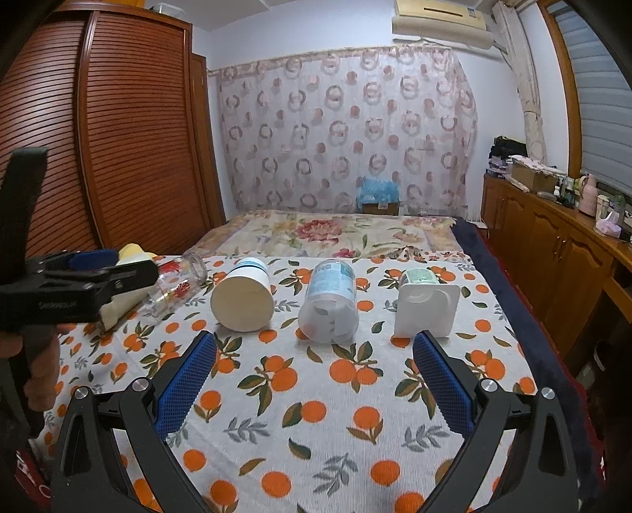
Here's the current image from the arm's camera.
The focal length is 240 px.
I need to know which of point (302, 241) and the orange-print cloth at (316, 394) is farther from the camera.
Point (302, 241) is the farther one.
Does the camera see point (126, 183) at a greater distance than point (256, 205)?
No
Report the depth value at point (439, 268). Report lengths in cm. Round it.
It's roughly 35 centimeters from the lens.
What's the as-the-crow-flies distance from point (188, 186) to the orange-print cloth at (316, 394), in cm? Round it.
About 135 centimeters apart.
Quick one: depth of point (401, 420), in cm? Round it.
16 centimeters or so.
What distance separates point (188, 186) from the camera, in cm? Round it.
I'd say 119 centimeters.
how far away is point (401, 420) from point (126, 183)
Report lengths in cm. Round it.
Roughly 118 centimeters in a straight line.
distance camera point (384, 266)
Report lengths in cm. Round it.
The camera is 37 centimeters from point (384, 266).
